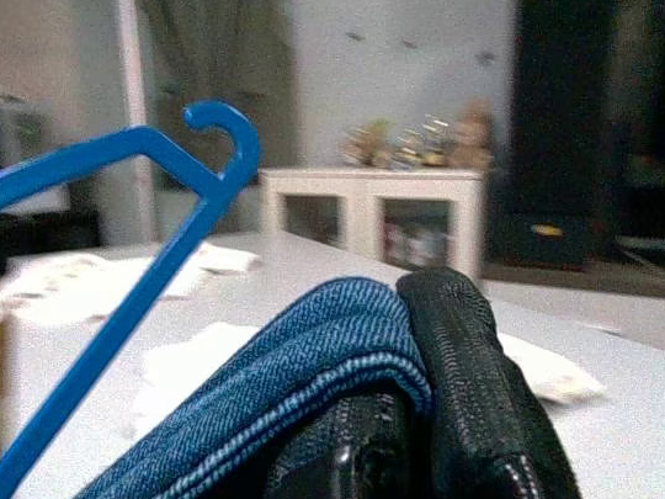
Question: What's the distance from my viewpoint to the spot at pixel [409, 360]? [cm] Leave out the unit.
Answer: 6.5

Question: distance from the spot at pixel [213, 191] to the spot at pixel [564, 378]? [cm] Leave out the unit.
Answer: 50.8

Question: Given 28 cm, is the spot at pixel [564, 378] nearer the camera than that?
Answer: No.

Question: Figure out whether the spot at pixel [180, 158] or the spot at pixel [363, 336] is nearer the camera.
Answer: spot at pixel [363, 336]

Question: i need the depth for the spot at pixel [559, 405]
[cm] Leave out the unit.
Answer: 49.6

Question: Which of the two, the spot at pixel [213, 191] or the spot at pixel [453, 410], is further from the camera?
Answer: spot at pixel [213, 191]

